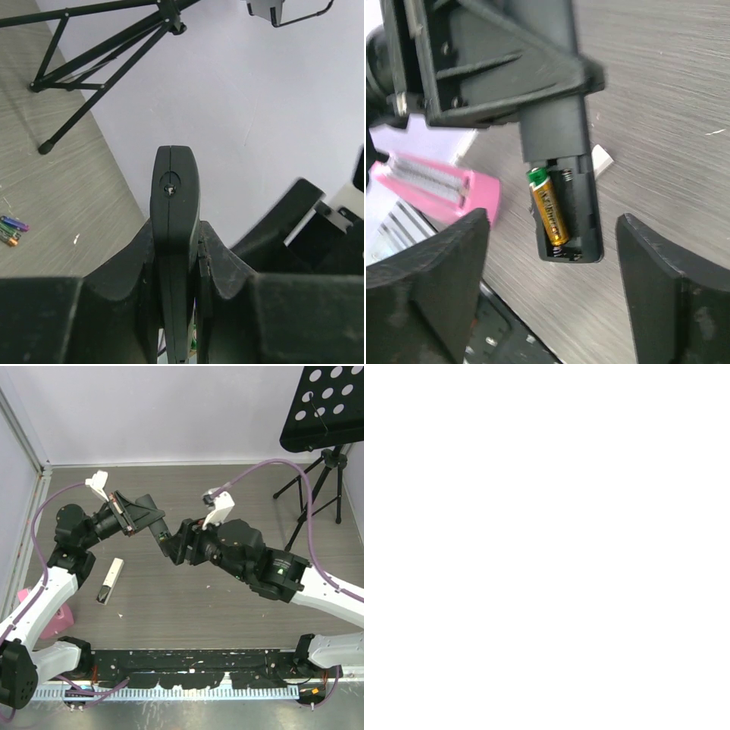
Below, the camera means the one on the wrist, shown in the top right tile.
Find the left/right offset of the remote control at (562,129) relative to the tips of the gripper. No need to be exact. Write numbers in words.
Right by five millimetres
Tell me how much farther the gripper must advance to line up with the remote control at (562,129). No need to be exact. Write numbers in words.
Forty-three millimetres
